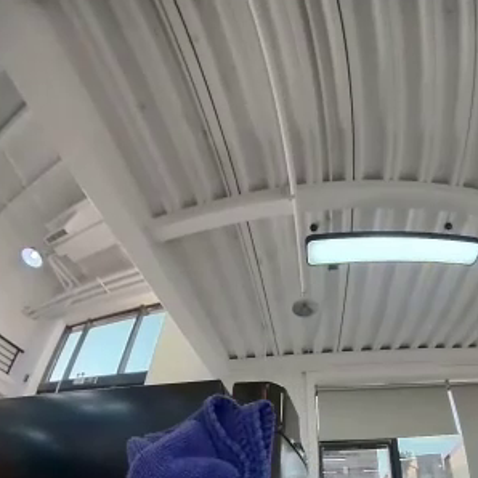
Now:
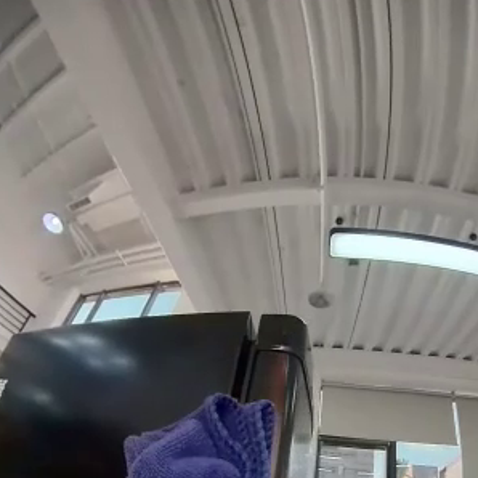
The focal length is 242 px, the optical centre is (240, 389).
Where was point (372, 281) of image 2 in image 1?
[354, 283]
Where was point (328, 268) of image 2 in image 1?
[308, 276]
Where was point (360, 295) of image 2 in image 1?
[343, 299]
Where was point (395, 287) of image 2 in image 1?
[377, 286]
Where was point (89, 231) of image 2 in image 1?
[68, 262]
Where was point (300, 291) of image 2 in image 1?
[283, 302]
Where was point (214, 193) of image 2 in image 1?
[186, 214]
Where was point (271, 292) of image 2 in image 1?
[255, 307]
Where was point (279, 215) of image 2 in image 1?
[254, 229]
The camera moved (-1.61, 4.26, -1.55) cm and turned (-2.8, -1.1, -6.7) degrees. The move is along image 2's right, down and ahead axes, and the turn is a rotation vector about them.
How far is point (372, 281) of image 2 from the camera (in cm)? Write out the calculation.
In image 1: (354, 283)
Lens distortion: too large to triangulate
Depth by eye ~ 189.9 cm
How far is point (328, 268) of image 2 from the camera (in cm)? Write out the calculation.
In image 1: (308, 276)
Lens distortion: too large to triangulate
Depth by eye ~ 189.3 cm
